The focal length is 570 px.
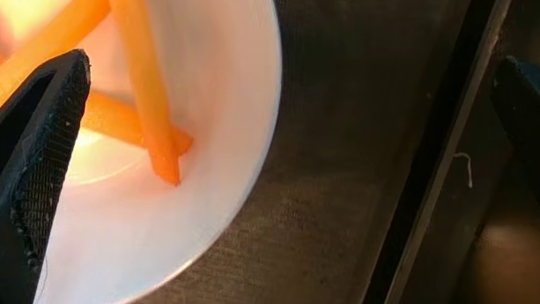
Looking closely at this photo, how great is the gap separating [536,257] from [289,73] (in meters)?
0.104

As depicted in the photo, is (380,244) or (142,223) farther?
(380,244)

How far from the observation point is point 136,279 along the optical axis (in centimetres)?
13.4

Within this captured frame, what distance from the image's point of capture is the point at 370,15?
0.164 meters

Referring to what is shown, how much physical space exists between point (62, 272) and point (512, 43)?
142 millimetres

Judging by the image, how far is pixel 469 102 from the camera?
0.565 feet

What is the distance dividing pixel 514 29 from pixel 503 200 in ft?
0.190

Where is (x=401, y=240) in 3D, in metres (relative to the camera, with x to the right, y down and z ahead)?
(0.042, 0.028, 0.186)

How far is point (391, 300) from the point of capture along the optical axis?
19.1 cm

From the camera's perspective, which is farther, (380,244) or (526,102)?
(380,244)

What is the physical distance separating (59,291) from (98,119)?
0.046 metres

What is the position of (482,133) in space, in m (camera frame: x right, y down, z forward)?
(0.067, -0.006, 0.182)

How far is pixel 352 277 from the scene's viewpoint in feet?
0.622

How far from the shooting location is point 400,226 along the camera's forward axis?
0.185m

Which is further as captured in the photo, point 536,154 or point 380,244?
point 380,244

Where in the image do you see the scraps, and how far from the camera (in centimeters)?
(36, 48), 14.0 centimeters

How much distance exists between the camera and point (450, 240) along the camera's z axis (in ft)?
0.633

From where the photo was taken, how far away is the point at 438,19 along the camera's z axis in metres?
0.167
